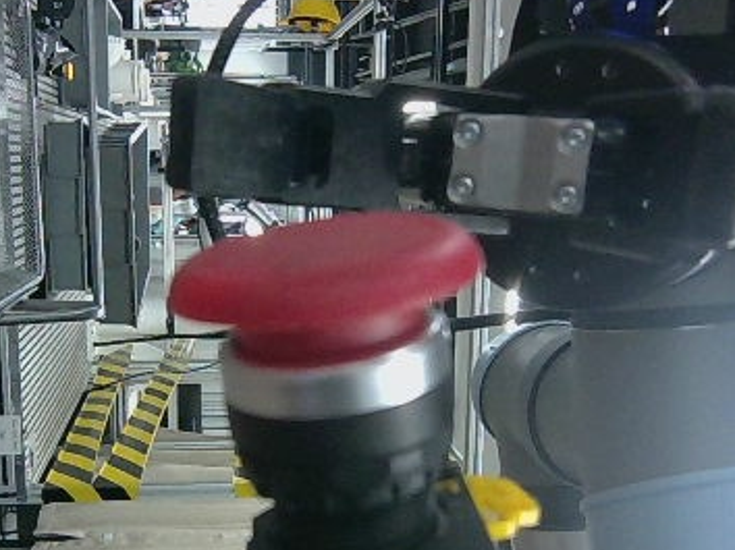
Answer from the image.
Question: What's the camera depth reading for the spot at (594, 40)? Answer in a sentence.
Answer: Along the camera's viewing axis, the spot at (594, 40) is 23.0cm out.

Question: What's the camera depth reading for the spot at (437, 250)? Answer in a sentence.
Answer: Judging by eye, the spot at (437, 250) is 12.2cm from the camera.

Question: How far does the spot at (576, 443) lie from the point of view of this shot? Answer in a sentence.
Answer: The range from the camera to the spot at (576, 443) is 39.0cm.

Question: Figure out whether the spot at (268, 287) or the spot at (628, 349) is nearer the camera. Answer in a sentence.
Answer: The nearer to the camera, of the spot at (628, 349) and the spot at (268, 287), is the spot at (268, 287).

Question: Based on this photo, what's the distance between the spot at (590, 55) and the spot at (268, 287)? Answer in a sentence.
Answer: Measured in 3D, the distance from the spot at (590, 55) to the spot at (268, 287) is 13.8cm.

